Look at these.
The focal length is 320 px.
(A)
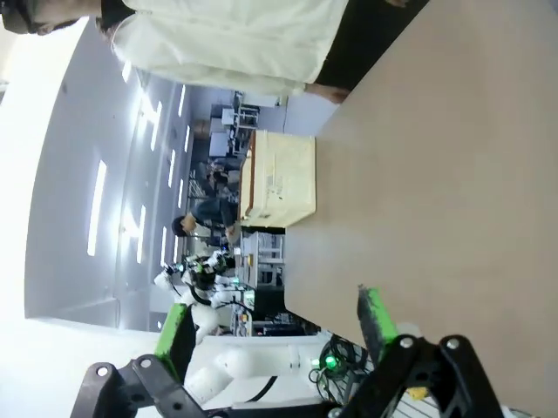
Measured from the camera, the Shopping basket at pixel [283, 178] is 95 centimetres away.
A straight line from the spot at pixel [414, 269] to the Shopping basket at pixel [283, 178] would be 56 centimetres long.
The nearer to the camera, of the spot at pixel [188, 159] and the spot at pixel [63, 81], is the spot at pixel [63, 81].
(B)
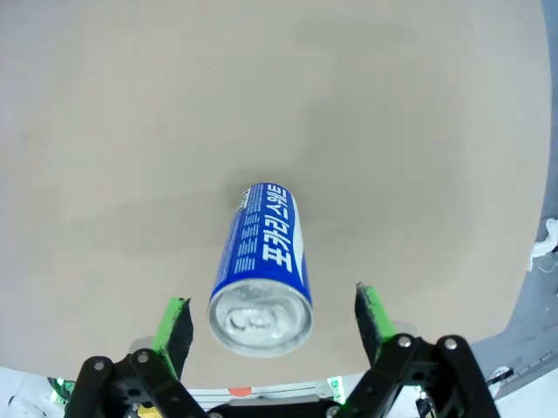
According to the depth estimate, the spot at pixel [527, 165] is 25 centimetres from the camera.
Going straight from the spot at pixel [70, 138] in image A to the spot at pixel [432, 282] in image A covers 279 centimetres.
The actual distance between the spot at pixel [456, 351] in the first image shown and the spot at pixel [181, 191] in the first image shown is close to 491 centimetres.
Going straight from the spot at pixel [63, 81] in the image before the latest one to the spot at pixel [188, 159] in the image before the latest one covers 286 centimetres.
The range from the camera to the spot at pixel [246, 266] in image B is 14 centimetres.
